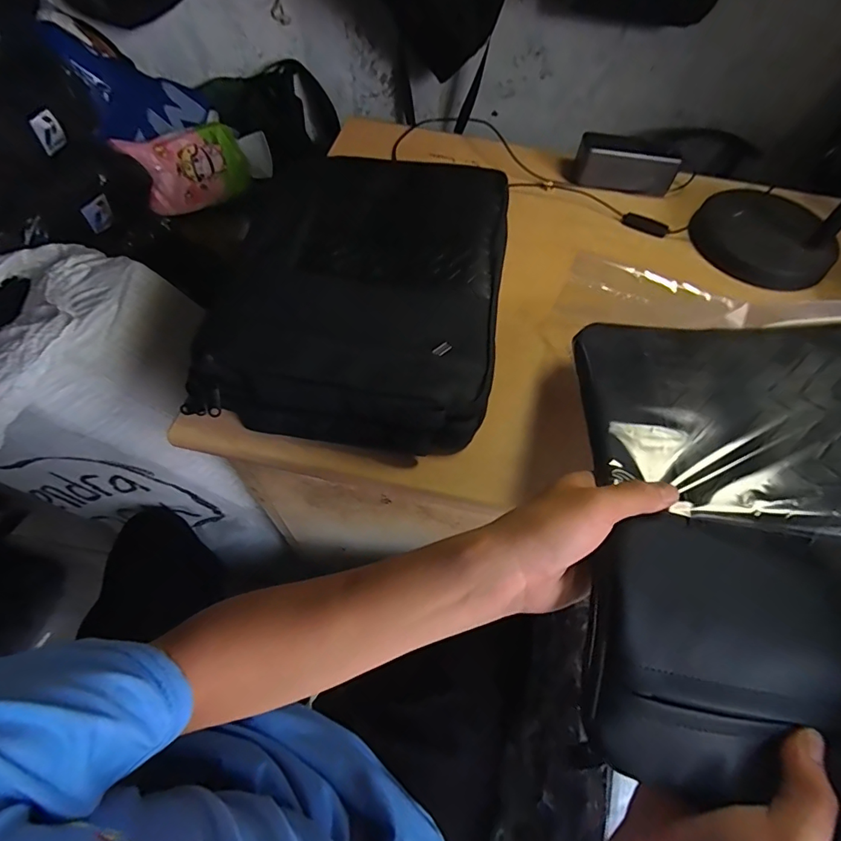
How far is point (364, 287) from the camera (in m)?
0.456
